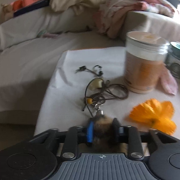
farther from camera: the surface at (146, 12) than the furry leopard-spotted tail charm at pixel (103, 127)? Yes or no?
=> yes
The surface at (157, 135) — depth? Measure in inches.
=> 3.0 inches
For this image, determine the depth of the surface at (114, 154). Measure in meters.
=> 0.060 meters
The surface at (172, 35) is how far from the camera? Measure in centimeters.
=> 32.2 centimeters
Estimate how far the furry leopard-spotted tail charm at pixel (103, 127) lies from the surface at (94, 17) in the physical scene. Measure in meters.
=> 0.885 meters
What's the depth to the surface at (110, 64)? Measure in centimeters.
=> 29.8 centimeters
